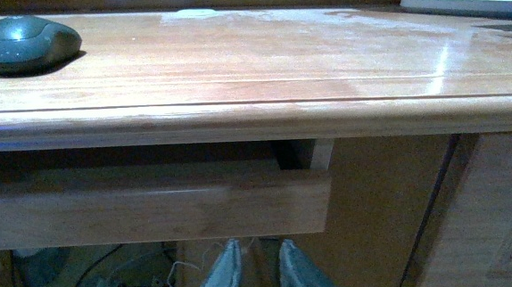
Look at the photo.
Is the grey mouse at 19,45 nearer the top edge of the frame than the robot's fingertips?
yes
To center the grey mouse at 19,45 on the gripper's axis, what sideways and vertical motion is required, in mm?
left: 164 mm; up: 21 mm
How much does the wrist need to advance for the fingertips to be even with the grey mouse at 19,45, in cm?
20.1 cm
